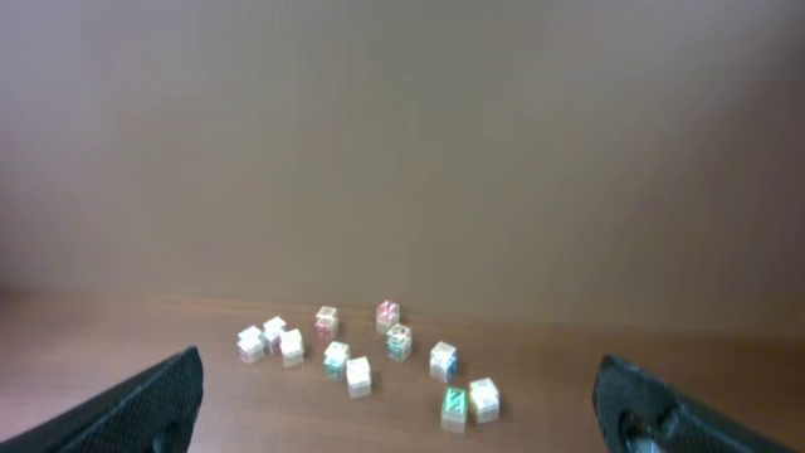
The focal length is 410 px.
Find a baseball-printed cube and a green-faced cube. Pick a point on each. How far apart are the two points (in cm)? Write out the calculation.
Baseball-printed cube: pixel (443, 352), depth ≈ 61.1 cm
Green-faced cube: pixel (454, 403), depth ≈ 52.8 cm
Gap in the image plane ≈ 4.0 cm
Depth gap = 61.1 − 52.8 = 8.3 cm
Total distance = √(gap in the image plane² + depth gap²) = √(4.0² + 8.3²) = 9.2 cm
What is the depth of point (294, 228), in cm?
71.0
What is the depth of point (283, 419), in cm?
54.9
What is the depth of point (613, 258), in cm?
64.3
